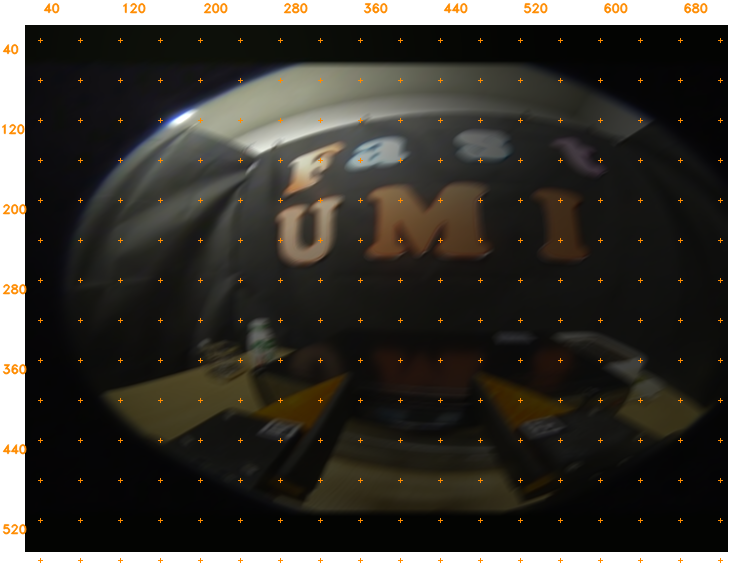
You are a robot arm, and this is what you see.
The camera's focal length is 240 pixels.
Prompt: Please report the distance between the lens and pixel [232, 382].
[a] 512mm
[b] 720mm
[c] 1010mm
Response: a

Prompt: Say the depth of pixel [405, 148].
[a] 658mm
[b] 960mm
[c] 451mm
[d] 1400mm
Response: a

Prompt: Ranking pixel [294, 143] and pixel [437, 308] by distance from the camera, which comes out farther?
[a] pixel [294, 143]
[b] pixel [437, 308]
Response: a

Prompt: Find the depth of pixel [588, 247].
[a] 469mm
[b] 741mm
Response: a

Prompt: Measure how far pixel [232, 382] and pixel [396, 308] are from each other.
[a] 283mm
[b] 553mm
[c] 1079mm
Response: b

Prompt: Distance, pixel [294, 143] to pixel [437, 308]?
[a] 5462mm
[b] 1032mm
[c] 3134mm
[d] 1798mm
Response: b

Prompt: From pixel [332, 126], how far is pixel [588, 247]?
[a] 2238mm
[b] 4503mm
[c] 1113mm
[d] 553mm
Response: c

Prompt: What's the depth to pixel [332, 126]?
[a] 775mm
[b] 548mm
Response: a

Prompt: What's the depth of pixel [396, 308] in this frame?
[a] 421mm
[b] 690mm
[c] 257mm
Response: b

